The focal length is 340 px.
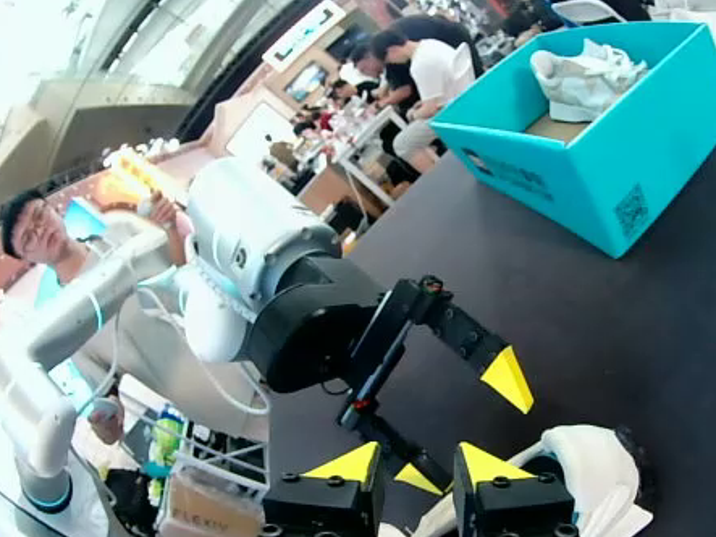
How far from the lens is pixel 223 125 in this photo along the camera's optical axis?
20.431ft

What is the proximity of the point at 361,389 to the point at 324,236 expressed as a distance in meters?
0.123

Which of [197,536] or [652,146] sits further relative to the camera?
[197,536]

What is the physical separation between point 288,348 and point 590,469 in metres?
0.170

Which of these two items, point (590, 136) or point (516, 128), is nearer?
point (590, 136)

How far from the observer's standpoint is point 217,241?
29.5cm

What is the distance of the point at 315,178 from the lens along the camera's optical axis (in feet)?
8.410

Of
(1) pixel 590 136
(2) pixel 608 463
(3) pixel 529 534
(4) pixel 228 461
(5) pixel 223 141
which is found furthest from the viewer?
(5) pixel 223 141

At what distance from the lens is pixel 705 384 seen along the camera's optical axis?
0.138m

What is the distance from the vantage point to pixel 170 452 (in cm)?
160.4

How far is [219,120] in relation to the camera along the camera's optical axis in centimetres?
617.0

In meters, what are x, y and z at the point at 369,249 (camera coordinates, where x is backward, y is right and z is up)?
(-0.771, 0.025, 0.042)

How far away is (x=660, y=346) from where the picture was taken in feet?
0.614

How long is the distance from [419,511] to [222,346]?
0.267 metres

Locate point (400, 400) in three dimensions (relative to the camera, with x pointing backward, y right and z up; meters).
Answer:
(-0.402, 0.050, -0.165)

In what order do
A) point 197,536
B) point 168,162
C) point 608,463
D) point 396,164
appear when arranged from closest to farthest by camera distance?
point 608,463, point 197,536, point 396,164, point 168,162

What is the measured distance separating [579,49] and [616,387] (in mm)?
525

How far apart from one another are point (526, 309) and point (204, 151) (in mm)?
7333

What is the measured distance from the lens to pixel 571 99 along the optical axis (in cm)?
39.6

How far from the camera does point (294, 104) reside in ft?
20.249

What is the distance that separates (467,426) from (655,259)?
254 millimetres

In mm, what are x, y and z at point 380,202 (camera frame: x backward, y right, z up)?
(-2707, 170, 528)

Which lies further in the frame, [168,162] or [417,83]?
[168,162]
